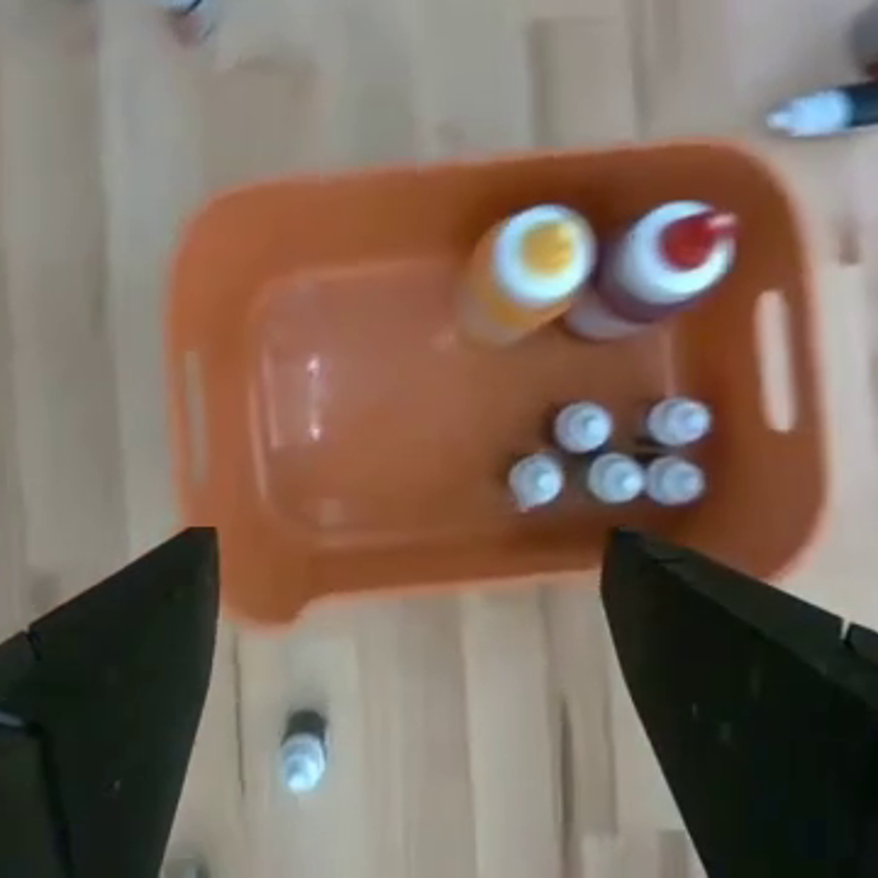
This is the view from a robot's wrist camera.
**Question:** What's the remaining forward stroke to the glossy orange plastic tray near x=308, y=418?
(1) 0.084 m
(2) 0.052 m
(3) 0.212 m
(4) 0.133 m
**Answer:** (3) 0.212 m

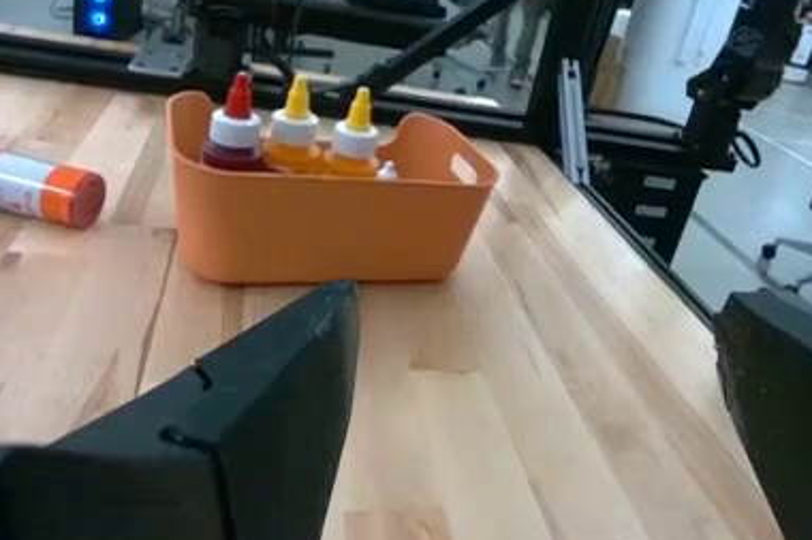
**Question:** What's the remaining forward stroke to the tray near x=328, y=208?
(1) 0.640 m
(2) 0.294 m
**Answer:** (2) 0.294 m

